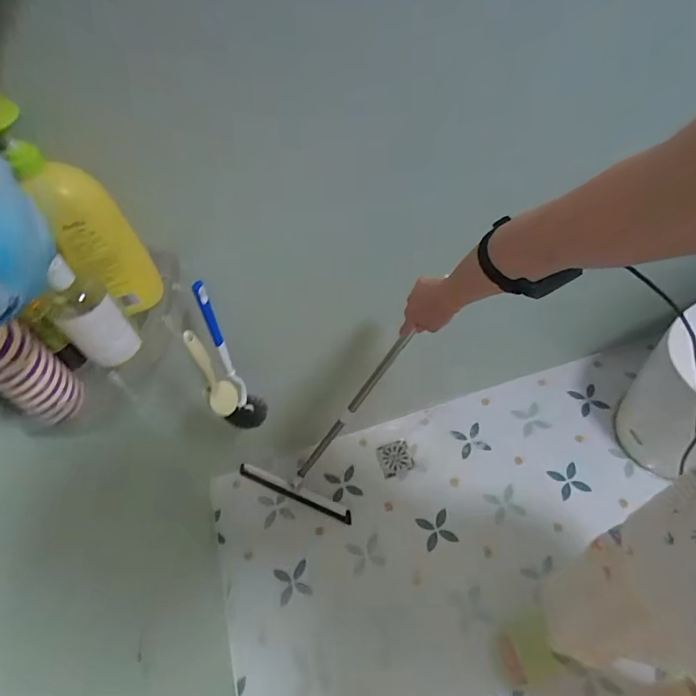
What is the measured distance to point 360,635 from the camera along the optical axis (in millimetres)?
1040

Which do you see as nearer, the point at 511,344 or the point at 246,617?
the point at 246,617

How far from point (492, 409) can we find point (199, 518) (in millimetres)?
898

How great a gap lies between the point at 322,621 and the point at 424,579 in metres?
0.264

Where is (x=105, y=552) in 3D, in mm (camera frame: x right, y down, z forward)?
(-569, 481, 1039)

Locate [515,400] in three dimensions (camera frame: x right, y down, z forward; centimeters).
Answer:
(51.6, 16.0, 136.0)

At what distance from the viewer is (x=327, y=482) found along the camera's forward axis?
48.53 inches

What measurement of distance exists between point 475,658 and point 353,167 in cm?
108.5

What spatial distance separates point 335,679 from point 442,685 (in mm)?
239

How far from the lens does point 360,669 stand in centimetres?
101.1

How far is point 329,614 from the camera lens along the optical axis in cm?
106.0

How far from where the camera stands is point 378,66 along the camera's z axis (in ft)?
1.116

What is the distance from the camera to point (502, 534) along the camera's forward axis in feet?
3.716

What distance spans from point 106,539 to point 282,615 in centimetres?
45.6

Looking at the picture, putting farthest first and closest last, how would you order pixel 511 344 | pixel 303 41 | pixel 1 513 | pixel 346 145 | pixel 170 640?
1. pixel 511 344
2. pixel 170 640
3. pixel 1 513
4. pixel 346 145
5. pixel 303 41

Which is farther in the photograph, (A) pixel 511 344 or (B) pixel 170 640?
(A) pixel 511 344

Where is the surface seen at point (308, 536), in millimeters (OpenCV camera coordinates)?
(-105, 502, 1175)

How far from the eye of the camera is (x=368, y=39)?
0.304m

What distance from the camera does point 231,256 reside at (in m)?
0.639

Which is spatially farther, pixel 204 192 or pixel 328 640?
pixel 328 640

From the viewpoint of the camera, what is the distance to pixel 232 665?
993 millimetres

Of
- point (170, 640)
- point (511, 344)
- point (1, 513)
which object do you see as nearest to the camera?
point (1, 513)

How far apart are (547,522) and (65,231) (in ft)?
3.961
